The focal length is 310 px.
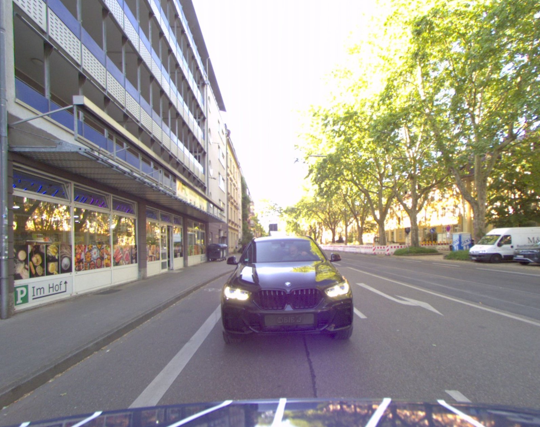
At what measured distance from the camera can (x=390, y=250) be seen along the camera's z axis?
37144mm

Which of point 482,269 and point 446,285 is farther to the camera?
point 482,269

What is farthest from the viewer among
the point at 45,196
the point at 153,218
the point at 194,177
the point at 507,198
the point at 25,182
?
the point at 507,198

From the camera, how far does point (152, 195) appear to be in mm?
10286

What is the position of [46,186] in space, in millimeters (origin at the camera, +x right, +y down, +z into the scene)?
(-5193, -597, 7556)

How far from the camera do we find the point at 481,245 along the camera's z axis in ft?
67.3

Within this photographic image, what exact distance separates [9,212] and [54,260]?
5.52ft

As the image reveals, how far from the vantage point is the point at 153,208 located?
1352cm

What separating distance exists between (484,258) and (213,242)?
67.8 ft

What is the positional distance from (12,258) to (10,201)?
3.66ft

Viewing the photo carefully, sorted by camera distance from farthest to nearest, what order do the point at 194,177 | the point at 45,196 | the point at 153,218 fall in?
the point at 194,177 → the point at 153,218 → the point at 45,196

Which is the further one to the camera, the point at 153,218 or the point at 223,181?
the point at 223,181

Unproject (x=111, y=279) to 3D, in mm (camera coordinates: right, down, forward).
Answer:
(-5033, 2154, 9949)

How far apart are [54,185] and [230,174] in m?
32.3

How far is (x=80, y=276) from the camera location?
8361 millimetres

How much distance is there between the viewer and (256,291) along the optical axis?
415 centimetres

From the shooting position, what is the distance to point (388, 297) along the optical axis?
8.53m

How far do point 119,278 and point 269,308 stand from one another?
26.4 ft

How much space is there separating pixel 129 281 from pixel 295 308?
906cm

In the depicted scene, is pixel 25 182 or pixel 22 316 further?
pixel 25 182

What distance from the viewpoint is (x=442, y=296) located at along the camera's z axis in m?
8.46

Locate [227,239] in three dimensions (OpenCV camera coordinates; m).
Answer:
(-4.85, 3.23, 36.66)

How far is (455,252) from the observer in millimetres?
23943
